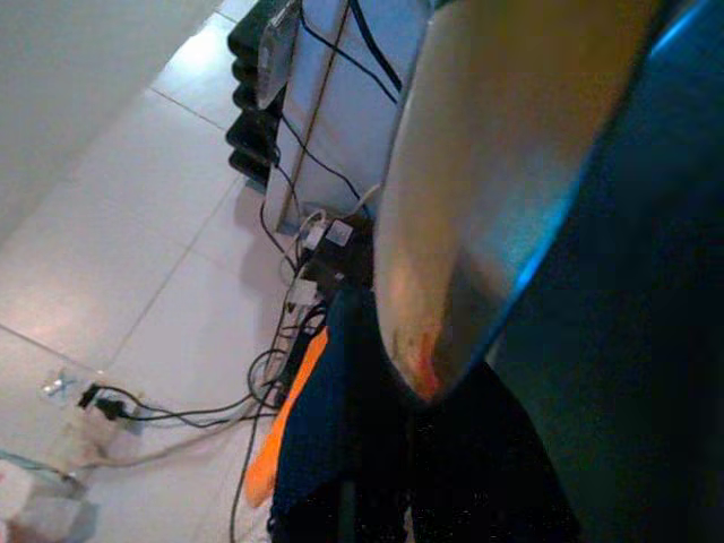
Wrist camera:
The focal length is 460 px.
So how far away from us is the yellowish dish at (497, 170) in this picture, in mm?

about 70 millimetres

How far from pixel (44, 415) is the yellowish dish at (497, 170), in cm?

about 91.3 centimetres

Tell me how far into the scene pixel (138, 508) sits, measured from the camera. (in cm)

about 73.1 centimetres

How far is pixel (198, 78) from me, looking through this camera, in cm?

about 101.0 centimetres

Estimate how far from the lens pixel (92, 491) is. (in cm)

about 72.5 centimetres

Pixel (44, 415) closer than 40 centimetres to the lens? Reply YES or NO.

NO

